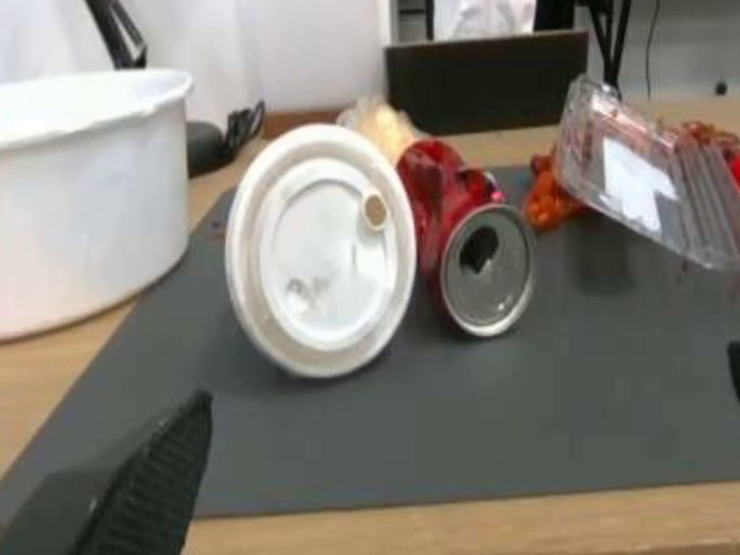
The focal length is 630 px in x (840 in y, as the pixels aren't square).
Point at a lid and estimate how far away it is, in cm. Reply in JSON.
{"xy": [322, 224], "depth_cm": 28.3}
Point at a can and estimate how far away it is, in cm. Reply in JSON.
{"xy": [476, 244], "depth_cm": 31.9}
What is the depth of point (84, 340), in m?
0.364
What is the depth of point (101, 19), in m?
0.651
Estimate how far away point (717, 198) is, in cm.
38.3
